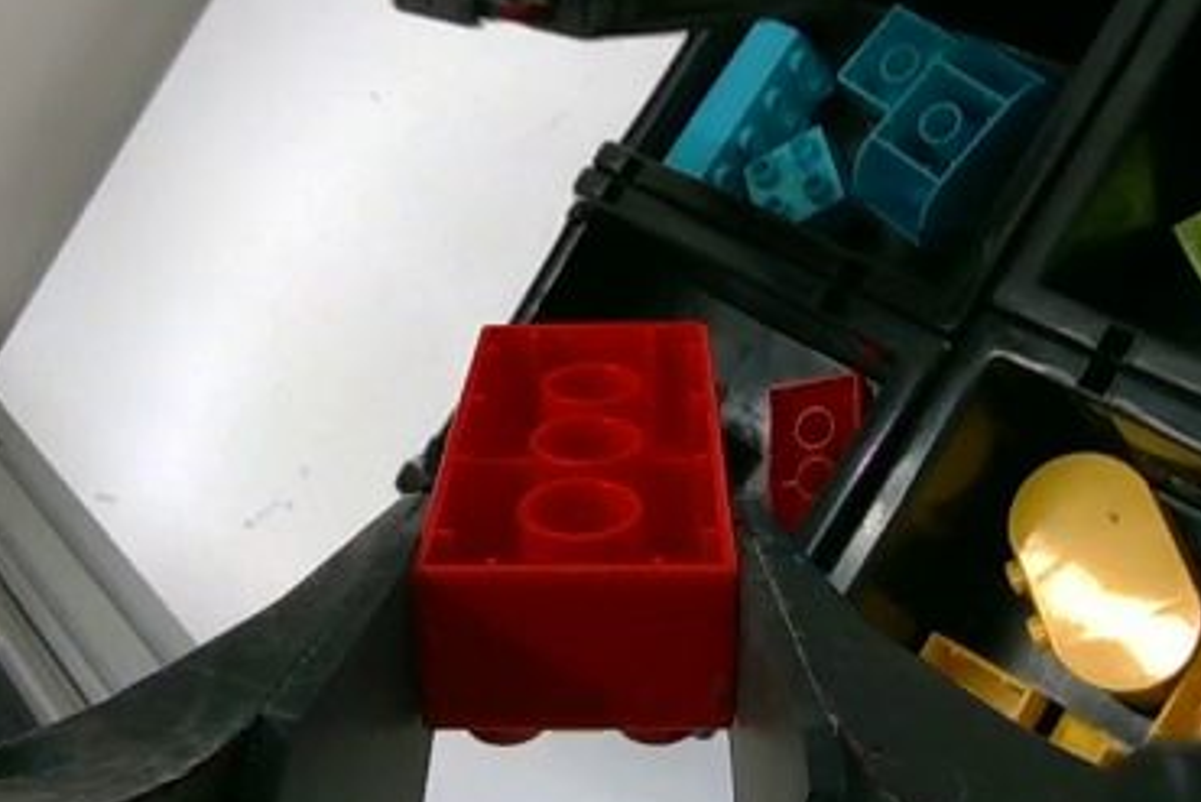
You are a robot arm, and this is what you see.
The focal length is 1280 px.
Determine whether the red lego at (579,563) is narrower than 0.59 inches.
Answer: no
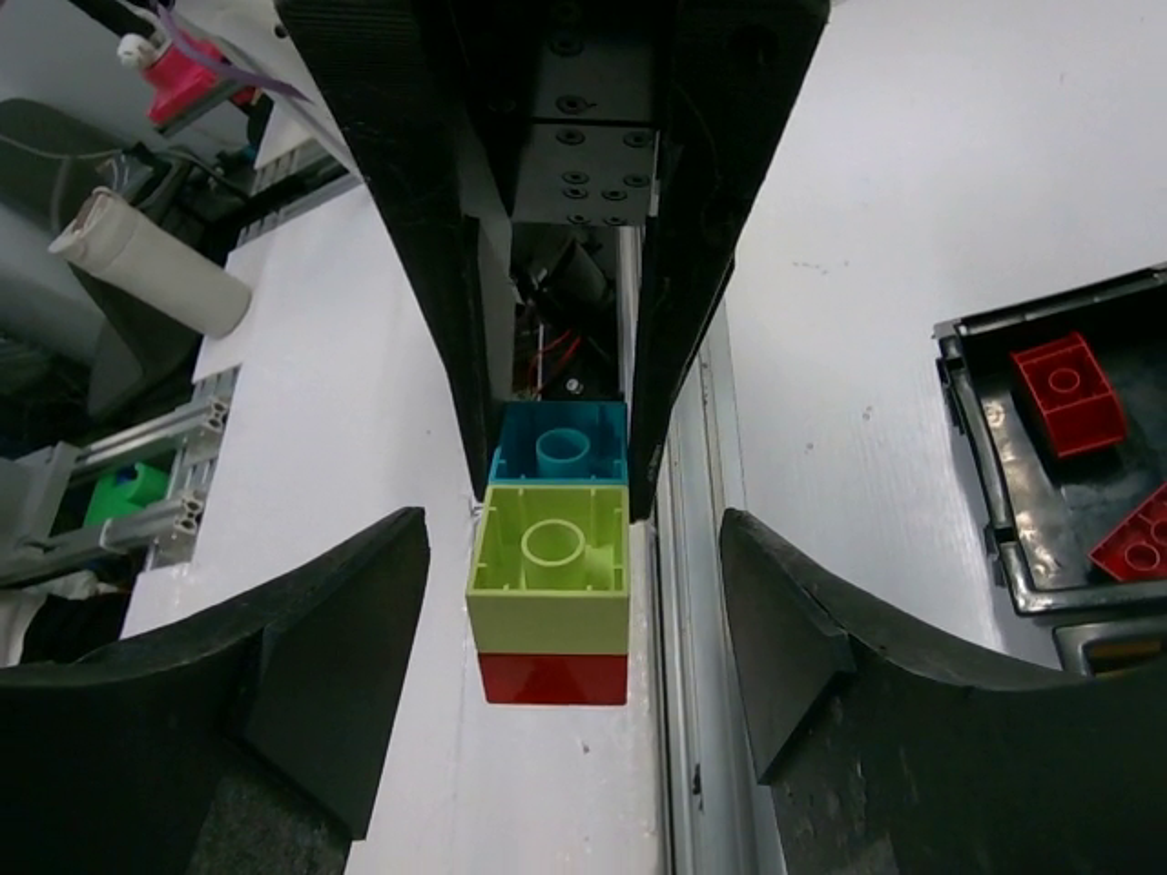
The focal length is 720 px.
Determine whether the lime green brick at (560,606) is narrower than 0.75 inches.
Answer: no
